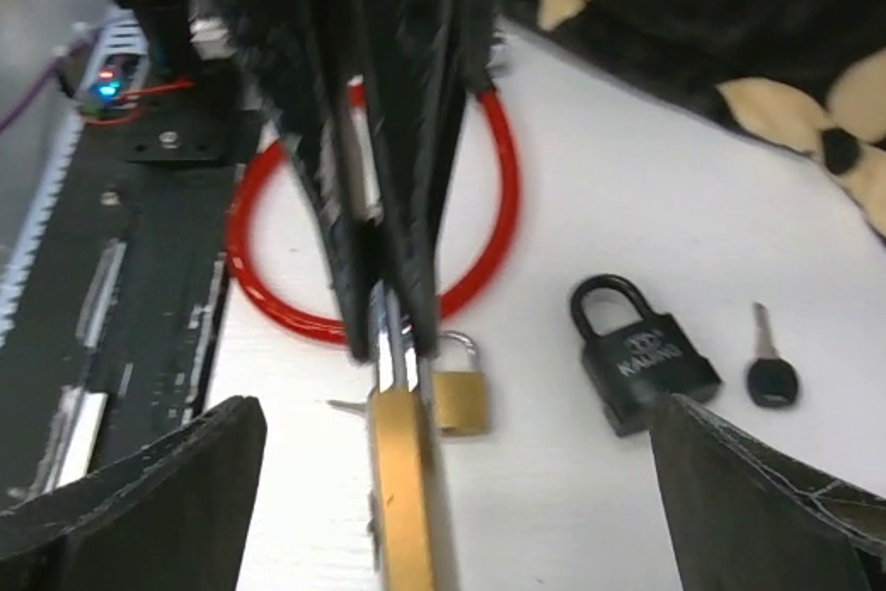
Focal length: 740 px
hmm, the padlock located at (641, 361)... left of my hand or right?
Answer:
Right
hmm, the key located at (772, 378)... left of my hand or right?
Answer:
Right
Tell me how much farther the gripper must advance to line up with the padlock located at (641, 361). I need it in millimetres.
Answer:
133mm
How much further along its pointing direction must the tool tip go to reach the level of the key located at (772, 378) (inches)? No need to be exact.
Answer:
5in
